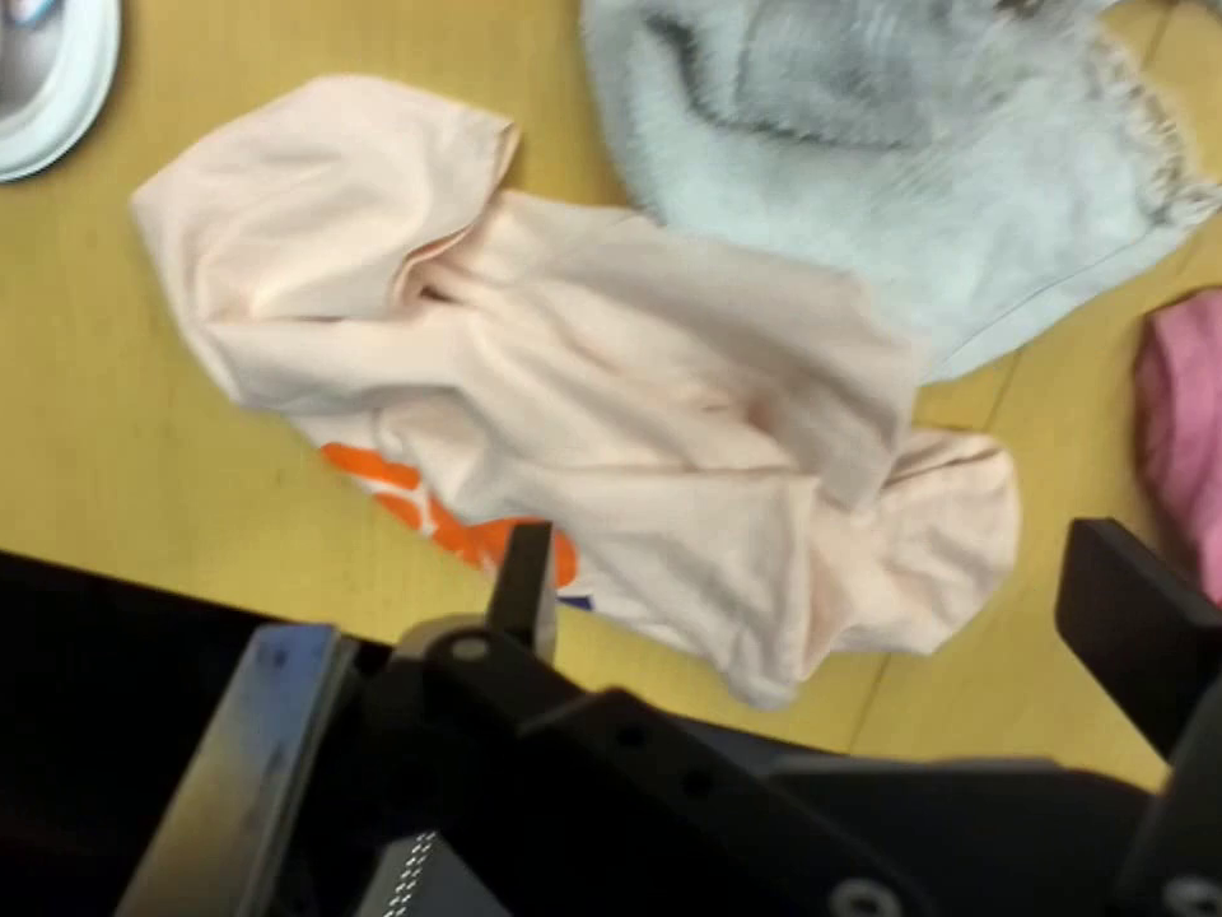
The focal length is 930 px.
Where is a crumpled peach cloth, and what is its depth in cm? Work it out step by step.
Location: (545, 357)
Edges: (163, 168), (994, 589)
Size in the image = √((994 − 163)² + (589 − 168)²) = 932 px
True size ≈ 36.1 cm
Distance = focal length × true size ÷ size in the image = 930 × 36.1 ÷ 932 = 36.0 cm
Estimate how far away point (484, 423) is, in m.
0.374
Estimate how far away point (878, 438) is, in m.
0.352
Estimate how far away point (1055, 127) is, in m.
0.303
